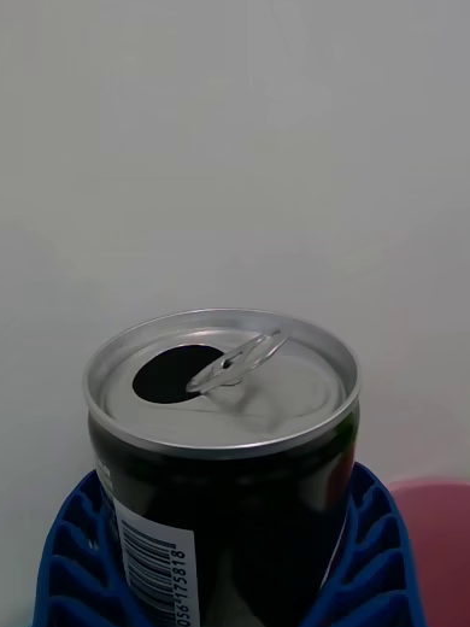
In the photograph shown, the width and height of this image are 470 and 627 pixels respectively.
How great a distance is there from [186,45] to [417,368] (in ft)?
0.619

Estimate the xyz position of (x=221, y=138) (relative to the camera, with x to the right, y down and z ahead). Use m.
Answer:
(-0.005, -0.063, 0.168)

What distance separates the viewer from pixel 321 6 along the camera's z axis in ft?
0.542

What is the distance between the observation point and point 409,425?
0.265 meters

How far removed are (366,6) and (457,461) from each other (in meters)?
0.257

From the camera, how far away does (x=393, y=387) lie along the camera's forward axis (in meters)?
0.248

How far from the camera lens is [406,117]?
7.61 inches

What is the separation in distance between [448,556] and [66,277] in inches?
11.11

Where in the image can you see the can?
(223,488)

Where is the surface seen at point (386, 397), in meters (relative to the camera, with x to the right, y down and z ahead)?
(0.079, 0.044, 0.249)

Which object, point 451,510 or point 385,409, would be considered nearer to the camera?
point 385,409

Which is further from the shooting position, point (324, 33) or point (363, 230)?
point (363, 230)

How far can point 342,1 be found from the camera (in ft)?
0.549

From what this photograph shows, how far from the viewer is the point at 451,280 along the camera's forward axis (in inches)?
9.29

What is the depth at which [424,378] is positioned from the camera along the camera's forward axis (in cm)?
25.5

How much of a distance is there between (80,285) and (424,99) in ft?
0.514

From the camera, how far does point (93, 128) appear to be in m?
0.152

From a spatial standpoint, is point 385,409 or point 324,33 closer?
point 324,33
